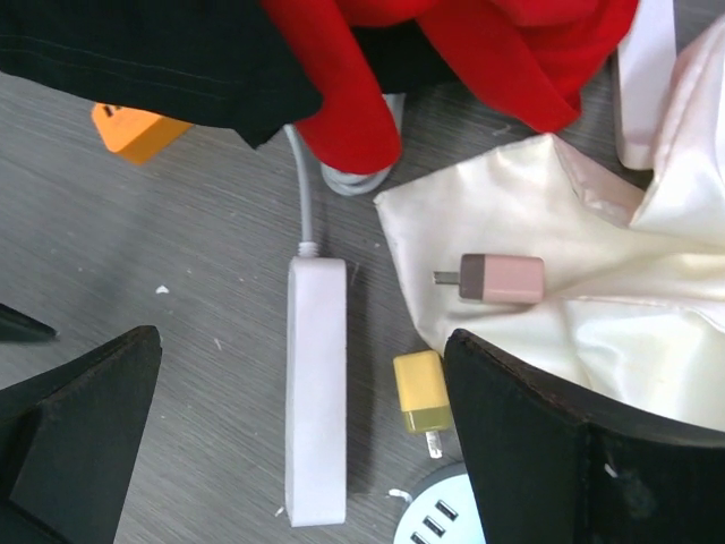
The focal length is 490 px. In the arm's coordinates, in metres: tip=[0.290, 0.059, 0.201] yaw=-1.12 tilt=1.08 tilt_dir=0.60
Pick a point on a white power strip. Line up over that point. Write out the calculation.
White power strip: at (315, 464)
Going straight down, the gripper lands at: (378, 355)
Gap right in the image ≈ -0.033 m
Gap up in the image ≈ -0.063 m
Image right, in the arm's axes = (cos(yaw), sin(yaw)) = (cos(-1.12), sin(-1.12)) = (0.436, -0.900)
Image up, in the arm's axes = (-sin(yaw), cos(yaw)) = (0.900, 0.436)
Move = gap right * image right + gap up * image up = -0.033 * (0.436, -0.900) + (-0.063) * (0.900, 0.436) = (-0.071, 0.002) m
Target = tip + move = (0.290, 0.059) + (-0.071, 0.002) = (0.219, 0.061) m
Length of the move = sqrt((-0.071)^2 + 0.002^2) = 0.071 m
Lined up already (within 0.02 m)? 0.071 >= 0.02, so no
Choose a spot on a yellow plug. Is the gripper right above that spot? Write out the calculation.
Yellow plug: at (418, 371)
Going straight down, the gripper lands at: (378, 355)
Gap right in the image ≈ 0.027 m
Gap up in the image ≈ -0.010 m
Image right, in the arm's axes = (cos(yaw), sin(yaw)) = (cos(-1.12), sin(-1.12)) = (0.436, -0.900)
Image up, in the arm's axes = (-sin(yaw), cos(yaw)) = (0.900, 0.436)
Move = gap right * image right + gap up * image up = 0.027 * (0.436, -0.900) + (-0.010) * (0.900, 0.436) = (0.003, -0.029) m
Target = tip + move = (0.290, 0.059) + (0.003, -0.029) = (0.293, 0.030) m
Length of the move = sqrt(0.003^2 + (-0.029)^2) = 0.029 m
Lined up (within 0.02 m)? 0.029 >= 0.02, so no
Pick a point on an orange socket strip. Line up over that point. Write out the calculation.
Orange socket strip: at (138, 130)
Going straight down, the gripper lands at: (378, 355)
Gap right in the image ≈ -0.174 m
Gap up in the image ≈ 0.170 m
Image right, in the arm's axes = (cos(yaw), sin(yaw)) = (cos(-1.12), sin(-1.12)) = (0.436, -0.900)
Image up, in the arm's axes = (-sin(yaw), cos(yaw)) = (0.900, 0.436)
Move = gap right * image right + gap up * image up = -0.174 * (0.436, -0.900) + 0.170 * (0.900, 0.436) = (0.077, 0.231) m
Target = tip + move = (0.290, 0.059) + (0.077, 0.231) = (0.367, 0.290) m
Length of the move = sqrt(0.077^2 + 0.231^2) = 0.243 m
Lined up already (within 0.02 m)? 0.243 >= 0.02, so no
